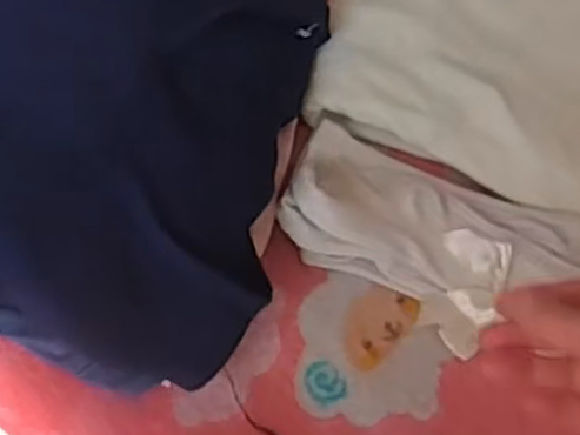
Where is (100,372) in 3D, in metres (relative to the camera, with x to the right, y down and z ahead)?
(-0.120, 0.099, 0.515)

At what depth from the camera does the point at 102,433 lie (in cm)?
51.2

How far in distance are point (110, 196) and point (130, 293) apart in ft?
0.19

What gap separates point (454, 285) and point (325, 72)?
174mm

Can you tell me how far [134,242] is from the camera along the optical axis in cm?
47.7

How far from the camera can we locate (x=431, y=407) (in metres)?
0.58

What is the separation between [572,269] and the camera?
0.61 metres

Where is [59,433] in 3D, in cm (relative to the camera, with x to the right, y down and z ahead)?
(-14.6, 13.8, 51.0)

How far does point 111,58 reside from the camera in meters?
0.52

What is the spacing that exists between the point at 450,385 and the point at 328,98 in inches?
8.43

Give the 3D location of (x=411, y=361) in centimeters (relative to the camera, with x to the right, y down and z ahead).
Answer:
(7.5, 9.6, 58.9)

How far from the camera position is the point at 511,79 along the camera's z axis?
65.8cm

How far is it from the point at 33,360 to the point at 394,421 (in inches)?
9.32

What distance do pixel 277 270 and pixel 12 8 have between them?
9.77 inches

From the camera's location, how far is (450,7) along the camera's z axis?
0.67 m

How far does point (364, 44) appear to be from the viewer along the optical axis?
2.085 feet

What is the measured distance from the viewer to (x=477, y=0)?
0.67 metres

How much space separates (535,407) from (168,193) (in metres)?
0.22
